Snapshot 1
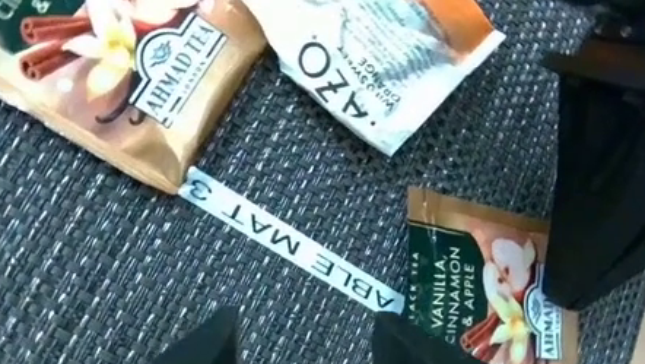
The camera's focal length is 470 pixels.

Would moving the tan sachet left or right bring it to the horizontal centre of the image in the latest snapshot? left
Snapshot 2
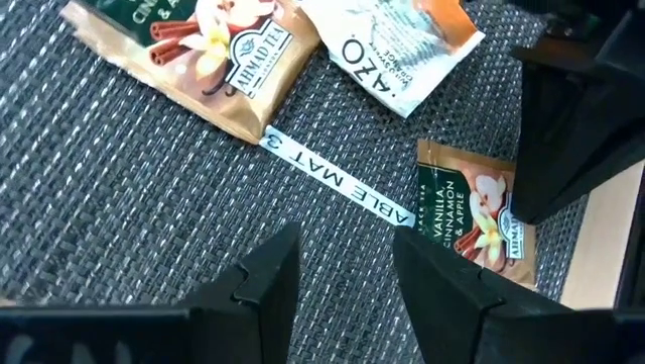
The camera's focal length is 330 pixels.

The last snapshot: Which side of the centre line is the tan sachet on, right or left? right
